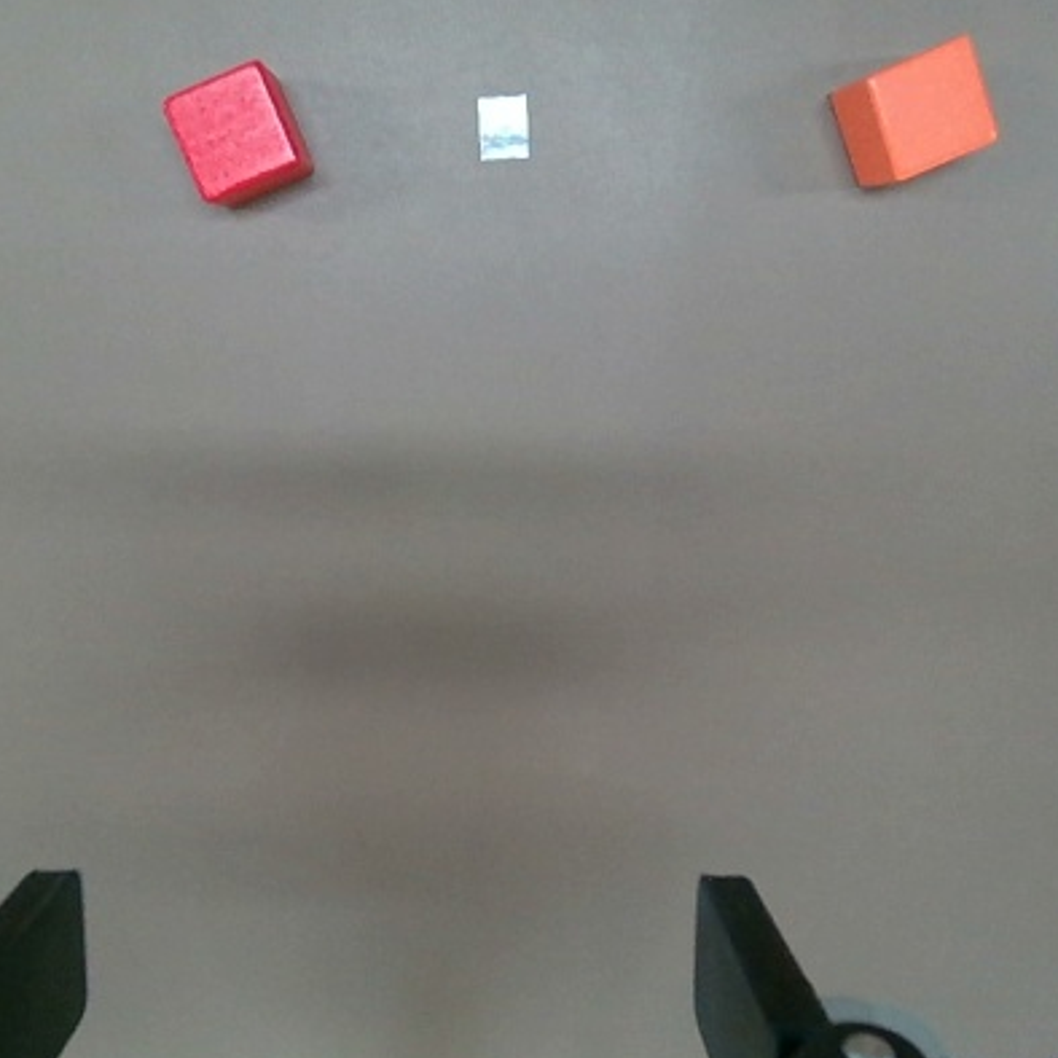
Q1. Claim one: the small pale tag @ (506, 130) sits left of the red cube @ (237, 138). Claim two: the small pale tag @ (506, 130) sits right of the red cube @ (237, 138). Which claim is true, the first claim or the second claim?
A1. the second claim

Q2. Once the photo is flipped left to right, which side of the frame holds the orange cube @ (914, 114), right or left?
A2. left

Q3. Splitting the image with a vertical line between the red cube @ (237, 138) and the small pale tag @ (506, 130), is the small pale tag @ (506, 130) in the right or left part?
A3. right

